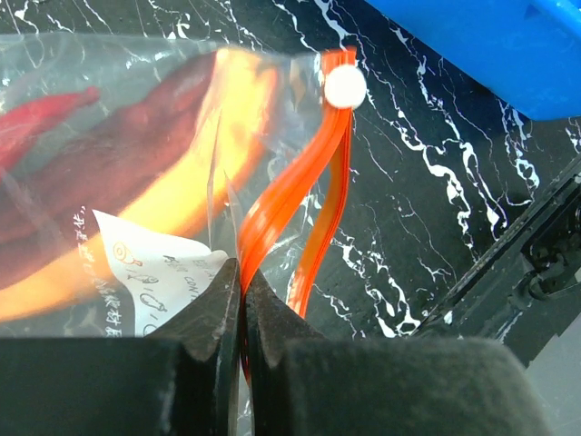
1. Depth ordering question: the surface at x=163, y=80 in front of the surface at x=575, y=242 relative to the camera?
Yes.
2. Roughly how much farther back than the surface at x=77, y=219 is the surface at x=464, y=44? Reply in plain English.
Looks like 12.5 cm.
3. The surface at x=360, y=38 — depth? Reply in plain English.
That's 38.2 cm.
4. If you stretched a string from the surface at x=163, y=80 straight to the surface at x=77, y=219, how long would it be? Reply in plain English.
~12.4 cm
5. At what distance from the camera does the surface at x=339, y=228 appear? Reply in plain English.
Close to 36.1 cm.
6. Is the surface at x=389, y=312 nearer than 20 cm to the camera or not?
No.
7. Find the distance between the surface at x=464, y=44 and the surface at x=389, y=312. Reply in plain English.
Straight line: 26.1 cm.
